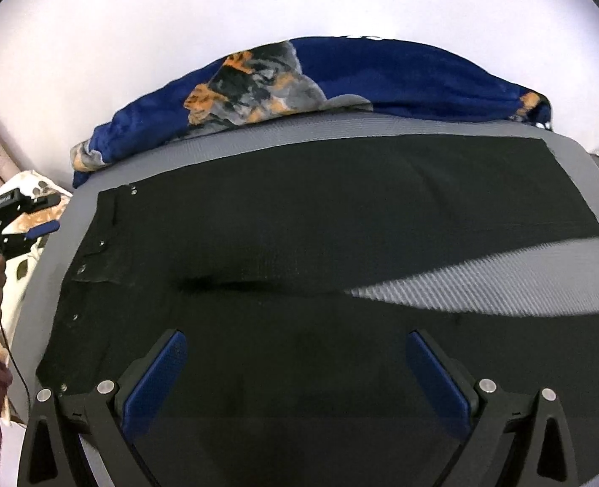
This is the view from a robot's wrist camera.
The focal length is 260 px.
Calculate the distance from point 161,224 to point 391,183. [centimetres] Just the number. 27.0
how far is point 109,275 from point 233,72 in real life
[centimetres] Just the number. 33.0
Does the gap between the lens and point 391,183 exceed 40 centimetres? Reply YES or NO. NO
I'd like to know which is nearer the camera: point 207,461 or point 109,275. point 207,461
Which one is more in the foreground, point 84,212 or point 161,224? point 161,224
